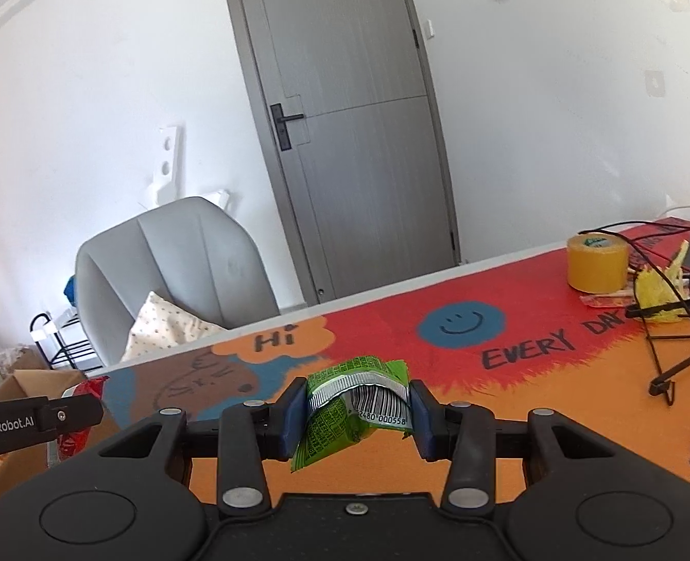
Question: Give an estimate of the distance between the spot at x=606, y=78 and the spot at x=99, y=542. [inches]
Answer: 38.2 in

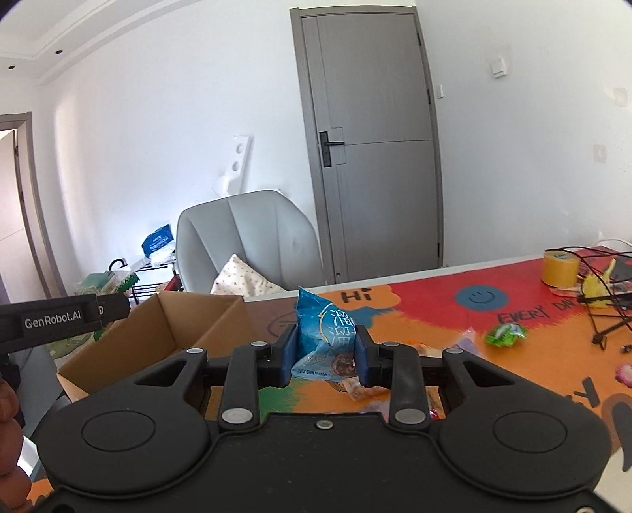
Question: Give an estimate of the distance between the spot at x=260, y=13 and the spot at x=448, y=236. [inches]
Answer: 78.5 in

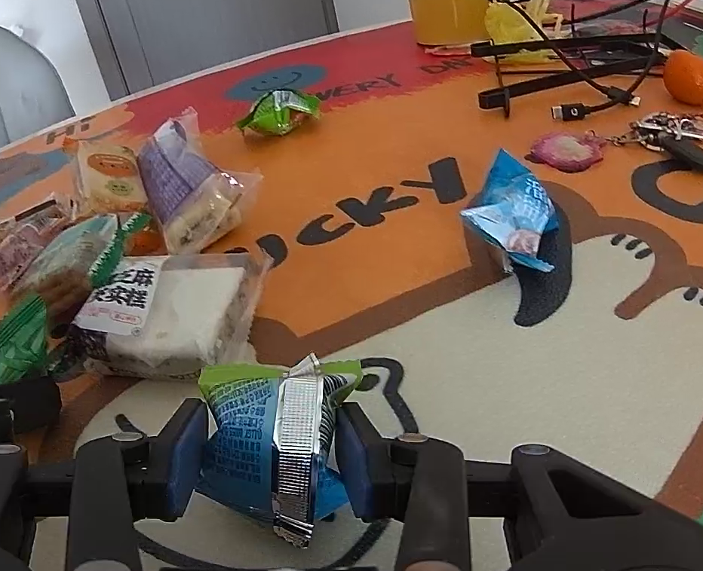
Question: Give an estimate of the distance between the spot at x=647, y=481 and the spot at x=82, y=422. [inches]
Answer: 7.8 in

